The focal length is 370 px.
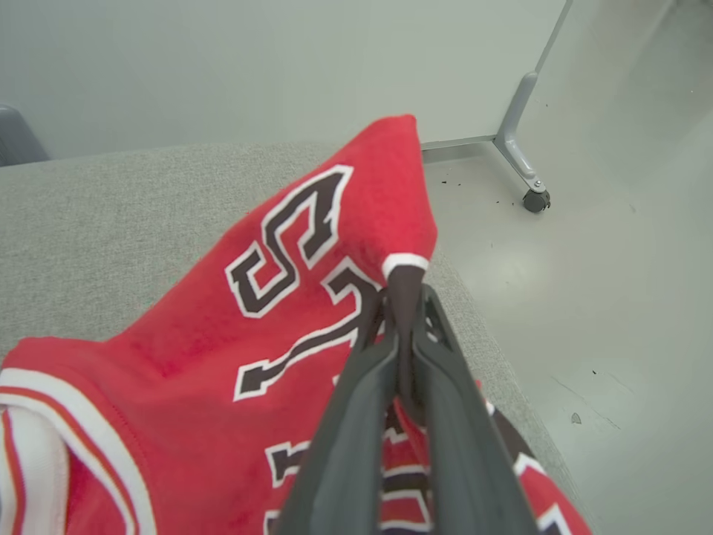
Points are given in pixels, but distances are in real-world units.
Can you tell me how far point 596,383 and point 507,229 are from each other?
0.366 metres

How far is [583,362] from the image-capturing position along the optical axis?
25.32 inches

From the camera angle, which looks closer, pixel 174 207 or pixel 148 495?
pixel 148 495

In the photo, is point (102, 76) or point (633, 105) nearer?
point (102, 76)

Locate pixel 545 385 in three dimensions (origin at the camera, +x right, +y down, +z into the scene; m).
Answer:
(0.333, 0.208, 0.614)

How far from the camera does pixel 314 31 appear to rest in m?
0.548

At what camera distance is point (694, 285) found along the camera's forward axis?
0.770 metres

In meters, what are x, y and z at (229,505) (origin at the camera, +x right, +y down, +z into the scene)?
(-0.048, 0.091, 0.143)

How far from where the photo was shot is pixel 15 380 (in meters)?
0.161

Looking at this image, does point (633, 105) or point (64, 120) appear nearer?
point (64, 120)

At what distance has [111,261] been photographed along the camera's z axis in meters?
0.233

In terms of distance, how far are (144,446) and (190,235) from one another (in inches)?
5.49

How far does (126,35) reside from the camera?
48.5 centimetres

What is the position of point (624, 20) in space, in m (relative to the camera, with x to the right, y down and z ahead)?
(1.443, -1.341, 1.796)

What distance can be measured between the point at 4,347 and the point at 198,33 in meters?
0.476

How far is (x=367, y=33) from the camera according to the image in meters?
0.571

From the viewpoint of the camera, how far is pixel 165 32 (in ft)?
1.624

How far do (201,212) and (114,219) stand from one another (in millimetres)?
54

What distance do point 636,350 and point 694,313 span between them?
0.693 feet

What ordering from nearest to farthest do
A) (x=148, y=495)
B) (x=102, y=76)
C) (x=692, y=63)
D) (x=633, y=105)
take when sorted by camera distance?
(x=148, y=495), (x=102, y=76), (x=633, y=105), (x=692, y=63)

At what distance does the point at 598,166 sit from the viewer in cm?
100.0

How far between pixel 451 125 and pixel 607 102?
898 mm

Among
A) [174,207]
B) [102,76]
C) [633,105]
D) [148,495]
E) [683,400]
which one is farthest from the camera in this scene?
[633,105]
